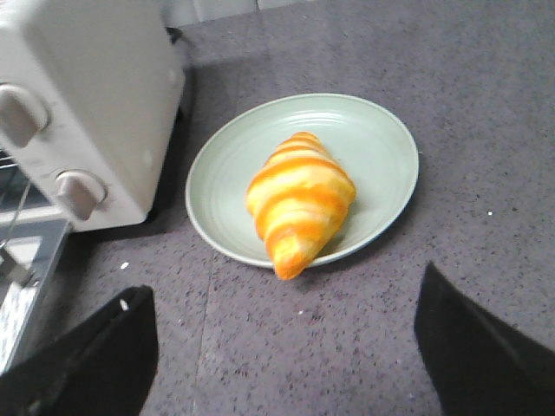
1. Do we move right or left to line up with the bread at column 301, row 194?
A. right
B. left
A.
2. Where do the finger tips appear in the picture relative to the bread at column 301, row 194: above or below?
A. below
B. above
A.
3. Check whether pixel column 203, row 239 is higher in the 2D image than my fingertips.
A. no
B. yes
B.
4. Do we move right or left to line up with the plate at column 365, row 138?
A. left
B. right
B.
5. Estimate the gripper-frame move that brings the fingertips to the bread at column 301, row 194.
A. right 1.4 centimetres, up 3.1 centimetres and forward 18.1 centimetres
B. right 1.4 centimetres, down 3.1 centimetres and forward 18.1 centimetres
B.
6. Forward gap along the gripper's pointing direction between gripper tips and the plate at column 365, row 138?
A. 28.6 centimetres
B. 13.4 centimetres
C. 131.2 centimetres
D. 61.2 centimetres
A.
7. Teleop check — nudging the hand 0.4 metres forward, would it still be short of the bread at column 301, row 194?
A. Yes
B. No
B.
